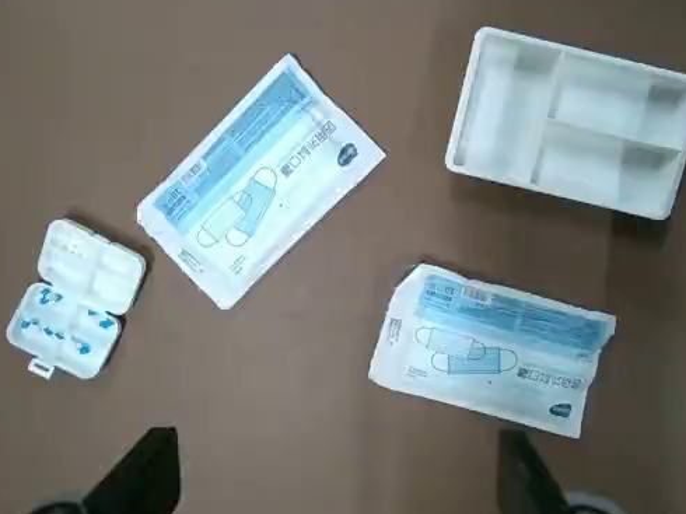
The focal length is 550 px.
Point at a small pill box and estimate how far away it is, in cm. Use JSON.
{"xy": [65, 322], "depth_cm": 60.2}
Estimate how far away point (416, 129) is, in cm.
57.5
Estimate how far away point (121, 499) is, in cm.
10.8
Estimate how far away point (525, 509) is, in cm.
11.1
